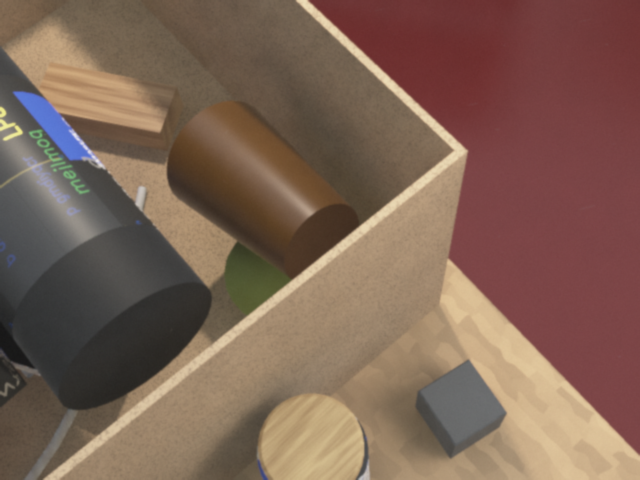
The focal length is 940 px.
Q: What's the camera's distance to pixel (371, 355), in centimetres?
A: ~63.5 centimetres
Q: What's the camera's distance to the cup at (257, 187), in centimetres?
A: ~55.3 centimetres
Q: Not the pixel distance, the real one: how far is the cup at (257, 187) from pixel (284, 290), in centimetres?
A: ~13.0 centimetres
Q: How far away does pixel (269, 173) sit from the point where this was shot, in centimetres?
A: ~55.5 centimetres
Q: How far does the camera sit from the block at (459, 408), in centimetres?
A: ~58.9 centimetres
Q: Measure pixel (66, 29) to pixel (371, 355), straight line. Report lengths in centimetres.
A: ~37.4 centimetres
